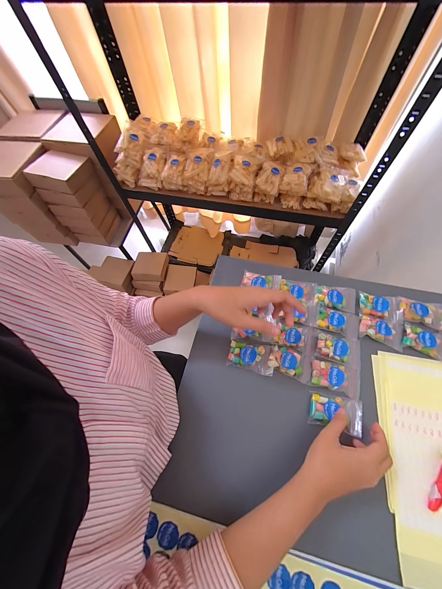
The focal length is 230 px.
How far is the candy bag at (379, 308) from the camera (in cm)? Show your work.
Endpoints: (358, 303), (396, 310)
Real size ≈ 7.1 cm
Size in the image = √((396 - 358)² + (310 - 303)²) = 39 px
Depth = focal length · real size / size in the image = 230 · 7.1 / 39 = 41.9 cm
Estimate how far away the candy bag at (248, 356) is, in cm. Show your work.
Endpoints: (227, 355), (273, 361)
Real size ≈ 8.1 cm
Size in the image = √((273 - 227)² + (361 - 355)²) = 46 px
Depth = focal length · real size / size in the image = 230 · 8.1 / 46 = 40.5 cm
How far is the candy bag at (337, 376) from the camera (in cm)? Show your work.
Endpoints: (311, 372), (359, 385)
Real size ≈ 8.1 cm
Size in the image = √((359 - 311)² + (385 - 372)²) = 50 px
Depth = focal length · real size / size in the image = 230 · 8.1 / 50 = 37.3 cm
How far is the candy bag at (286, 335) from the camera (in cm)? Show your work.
Endpoints: (269, 338), (304, 344)
Real size ≈ 6.3 cm
Size in the image = √((304 - 269)² + (344 - 338)²) = 36 px
Depth = focal length · real size / size in the image = 230 · 6.3 / 36 = 40.2 cm
